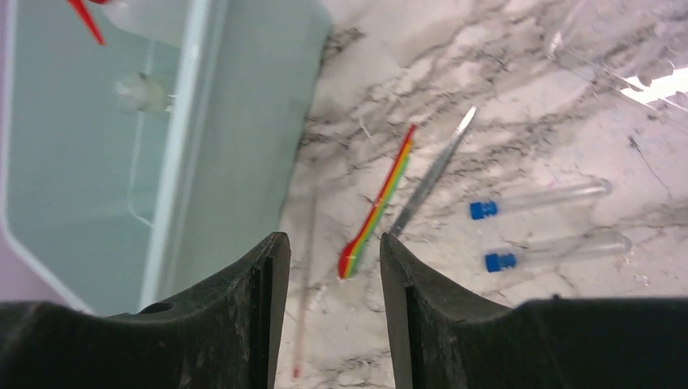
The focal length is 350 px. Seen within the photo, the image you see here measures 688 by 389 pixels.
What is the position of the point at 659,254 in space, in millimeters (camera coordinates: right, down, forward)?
(188, 35, 209)

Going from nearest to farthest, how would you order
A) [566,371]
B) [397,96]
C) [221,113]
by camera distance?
[566,371]
[221,113]
[397,96]

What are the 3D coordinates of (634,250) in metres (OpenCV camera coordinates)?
(0.178, 0.033, 0.214)

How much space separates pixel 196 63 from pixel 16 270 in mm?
572

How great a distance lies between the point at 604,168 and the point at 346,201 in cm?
18.5

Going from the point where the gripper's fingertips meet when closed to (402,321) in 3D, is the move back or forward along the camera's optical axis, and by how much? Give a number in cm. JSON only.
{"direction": "back", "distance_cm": 5.5}

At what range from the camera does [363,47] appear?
0.286 m

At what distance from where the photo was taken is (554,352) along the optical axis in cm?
3.1

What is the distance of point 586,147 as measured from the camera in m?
0.222

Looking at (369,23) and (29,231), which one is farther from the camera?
(29,231)

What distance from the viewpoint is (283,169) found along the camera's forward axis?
312 mm

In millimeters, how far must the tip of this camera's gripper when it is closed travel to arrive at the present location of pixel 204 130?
106

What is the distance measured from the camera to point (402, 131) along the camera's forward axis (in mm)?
277

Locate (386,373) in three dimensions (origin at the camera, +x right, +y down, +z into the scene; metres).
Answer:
(0.035, 0.153, 0.304)

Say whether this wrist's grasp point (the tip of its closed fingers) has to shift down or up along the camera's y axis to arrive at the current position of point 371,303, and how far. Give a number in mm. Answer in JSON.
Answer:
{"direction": "down", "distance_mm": 74}

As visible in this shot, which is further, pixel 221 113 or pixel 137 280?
pixel 137 280

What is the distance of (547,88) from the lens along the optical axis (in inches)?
8.99

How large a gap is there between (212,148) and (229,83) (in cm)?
4.0

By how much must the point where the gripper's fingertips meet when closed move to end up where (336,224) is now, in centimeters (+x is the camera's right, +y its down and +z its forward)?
(-0.3, 0.6, 16.4)

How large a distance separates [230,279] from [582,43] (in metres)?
0.247

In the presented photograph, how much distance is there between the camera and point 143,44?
0.337 meters

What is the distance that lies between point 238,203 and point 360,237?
10.2cm

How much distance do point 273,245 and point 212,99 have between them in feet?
0.373

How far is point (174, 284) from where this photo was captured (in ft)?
0.750

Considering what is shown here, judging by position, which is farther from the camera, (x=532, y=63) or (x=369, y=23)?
(x=369, y=23)

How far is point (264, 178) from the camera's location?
0.938ft

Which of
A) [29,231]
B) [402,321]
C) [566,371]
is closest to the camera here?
[566,371]
